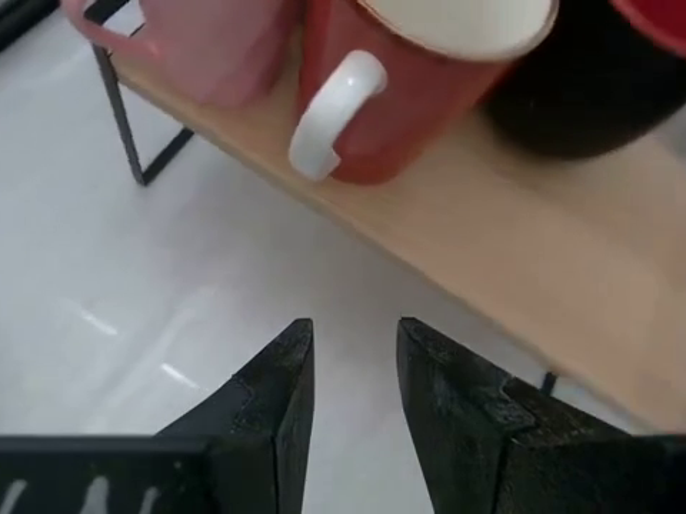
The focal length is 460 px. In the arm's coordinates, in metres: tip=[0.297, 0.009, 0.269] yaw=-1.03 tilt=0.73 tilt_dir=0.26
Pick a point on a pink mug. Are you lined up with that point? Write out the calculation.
Pink mug: at (213, 42)
Going straight down, the gripper lands at: (242, 404)
Gap right in the picture ≈ -0.041 m
Gap up in the picture ≈ 0.146 m
Picture right, in the arm's axes = (cos(yaw), sin(yaw)) = (cos(-1.03), sin(-1.03)) = (0.515, -0.857)
Picture up, in the arm's axes = (-sin(yaw), cos(yaw)) = (0.857, 0.515)
Move = gap right * picture right + gap up * picture up = -0.041 * (0.515, -0.857) + 0.146 * (0.857, 0.515) = (0.104, 0.110) m
Goal = tip + move = (0.297, 0.009) + (0.104, 0.110) = (0.401, 0.119) m
Distance to move = sqrt(0.104^2 + 0.110^2) = 0.151 m
Lined up (within 0.02 m)? 0.151 >= 0.02, so no
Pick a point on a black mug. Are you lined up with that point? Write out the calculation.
Black mug: at (629, 56)
Going straight down, the gripper lands at: (242, 404)
Gap right in the picture ≈ 0.145 m
Gap up in the picture ≈ 0.141 m
Picture right, in the arm's axes = (cos(yaw), sin(yaw)) = (cos(-1.03), sin(-1.03)) = (0.515, -0.857)
Picture up, in the arm's axes = (-sin(yaw), cos(yaw)) = (0.857, 0.515)
Move = gap right * picture right + gap up * picture up = 0.145 * (0.515, -0.857) + 0.141 * (0.857, 0.515) = (0.196, -0.052) m
Goal = tip + move = (0.297, 0.009) + (0.196, -0.052) = (0.493, -0.043) m
Distance to move = sqrt(0.196^2 + (-0.052)^2) = 0.203 m
Lined up (within 0.02 m)? 0.203 >= 0.02, so no
